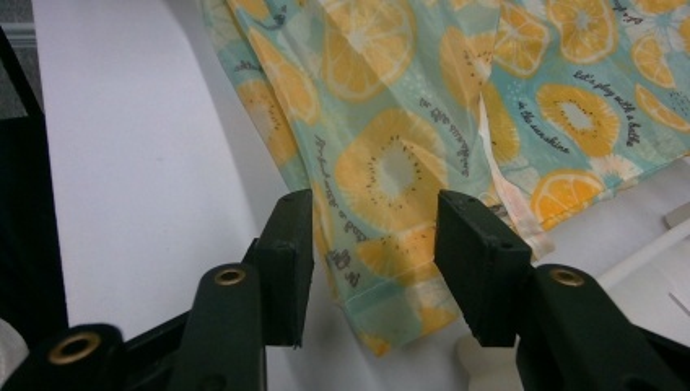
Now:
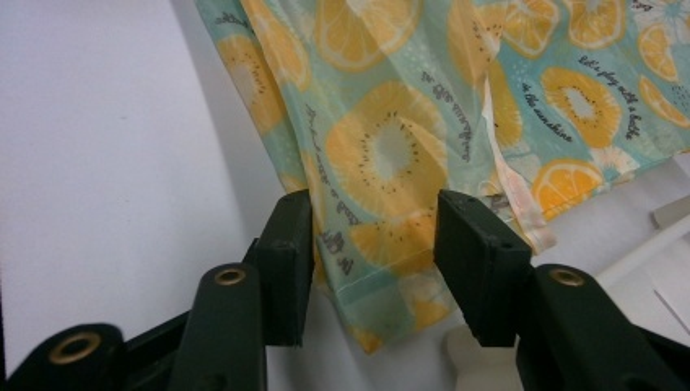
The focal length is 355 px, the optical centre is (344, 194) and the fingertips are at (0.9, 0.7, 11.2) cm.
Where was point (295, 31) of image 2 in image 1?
[304, 70]
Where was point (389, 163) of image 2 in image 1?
[395, 182]
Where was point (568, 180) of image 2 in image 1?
[568, 189]
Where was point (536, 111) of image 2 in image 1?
[532, 127]
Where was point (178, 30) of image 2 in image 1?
[202, 78]
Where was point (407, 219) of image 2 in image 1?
[413, 232]
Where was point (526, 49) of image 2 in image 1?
[519, 70]
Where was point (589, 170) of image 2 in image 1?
[589, 178]
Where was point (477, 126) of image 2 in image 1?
[474, 144]
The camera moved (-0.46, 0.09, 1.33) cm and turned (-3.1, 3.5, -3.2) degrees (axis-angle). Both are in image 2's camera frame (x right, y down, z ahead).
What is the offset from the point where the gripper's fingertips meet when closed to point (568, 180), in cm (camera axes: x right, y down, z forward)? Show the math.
Match in image 1: (568, 189)
Lens distortion: small
With the camera's turn undone = (568, 189) rotated by (3.1, -3.5, 3.2) degrees = (539, 182)
Shift in x = 539 - 568 = -29 px
Pixels from centre = 539 - 344 = 195 px
Depth = (focal length × move right - pixels from centre × move ahead) / shift = (355 × (-0.46) - 195 × 1.33) / (-29) = (-163.3 - 259.35) / (-29) = -422.65 / (-29) = 14.6 cm
Right of the camera = (x - centre x) × depth / focal length = (568 - 344) × 14.6 / 355 = 9.2 cm
Down from the camera = (y - centre y) × depth / focal length = (180 - 194) × 14.6 / 355 = -0.6 cm
Offset = (right, down, depth) - fingertips = (9.2, -0.6, 14.6) - (0.9, 0.7, 11.2) = (8.3, -1.3, 3.4) cm
Between the fingers? no
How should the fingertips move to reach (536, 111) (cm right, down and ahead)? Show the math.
Match in image 1: (532, 127)
Lens distortion: small
With the camera's turn undone = (532, 127) rotated by (3.1, -3.5, 3.2) degrees = (511, 119)
Shift in x = 511 - 536 = -25 px
Pixels from centre = 511 - 344 = 167 px
Depth = (focal length × move right - pixels from centre × move ahead) / shift = (355 × (-0.46) - 167 × 1.33) / (-25) = (-163.3 - 222.11) / (-25) = -385.41 / (-25) = 15.4 cm
Right of the camera = (x - centre x) × depth / focal length = (536 - 344) × 15.4 / 355 = 8.3 cm
Down from the camera = (y - centre y) × depth / focal length = (111 - 194) × 15.4 / 355 = -3.6 cm
Offset = (right, down, depth) - fingertips = (8.3, -3.6, 15.4) - (0.9, 0.7, 11.2) = (7.4, -4.3, 4.2) cm
Between the fingers? no
